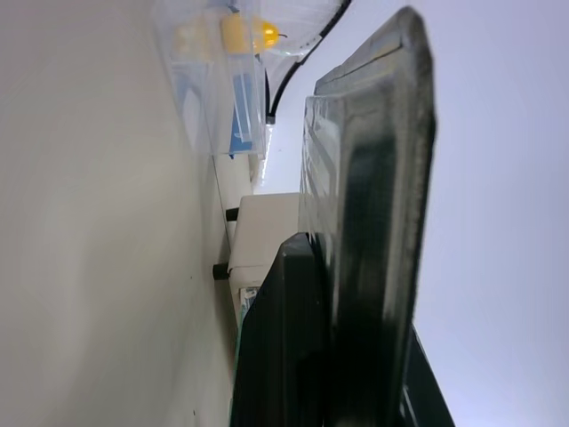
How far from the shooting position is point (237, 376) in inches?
2.43

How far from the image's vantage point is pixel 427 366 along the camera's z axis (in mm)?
68
